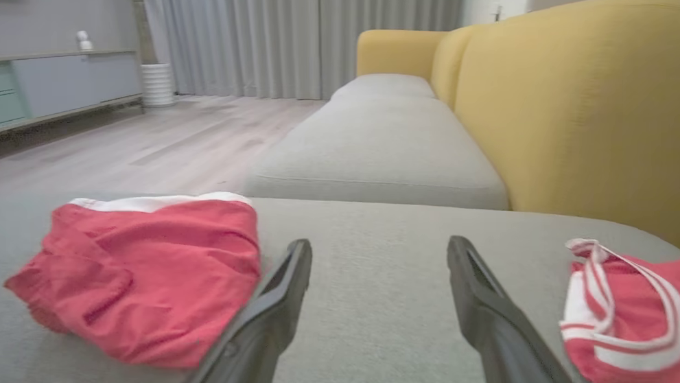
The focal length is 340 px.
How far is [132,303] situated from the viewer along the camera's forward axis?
0.765 ft

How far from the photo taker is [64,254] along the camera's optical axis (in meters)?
0.249

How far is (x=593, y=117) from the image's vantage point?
1.638ft

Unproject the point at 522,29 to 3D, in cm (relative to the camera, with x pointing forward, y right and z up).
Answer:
(79.7, 43.6, 39.0)

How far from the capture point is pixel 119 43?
10.463 feet

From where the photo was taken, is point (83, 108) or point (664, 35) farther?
point (83, 108)

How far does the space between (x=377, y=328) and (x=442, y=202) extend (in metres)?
0.447

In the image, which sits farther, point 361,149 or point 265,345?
point 361,149

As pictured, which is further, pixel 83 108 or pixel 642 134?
pixel 83 108

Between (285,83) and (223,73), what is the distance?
2.228 feet

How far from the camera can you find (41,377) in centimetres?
22.5

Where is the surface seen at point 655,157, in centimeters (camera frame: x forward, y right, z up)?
(49.0, 50.6, 5.8)

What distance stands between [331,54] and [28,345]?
12.519ft

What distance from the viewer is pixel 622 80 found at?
469 mm

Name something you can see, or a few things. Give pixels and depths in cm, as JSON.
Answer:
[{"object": "sideboard", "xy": [18, 94], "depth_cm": 204.9}]

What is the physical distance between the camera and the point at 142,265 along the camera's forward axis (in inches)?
10.66

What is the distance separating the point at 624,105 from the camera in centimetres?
47.8

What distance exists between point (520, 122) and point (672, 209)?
313mm
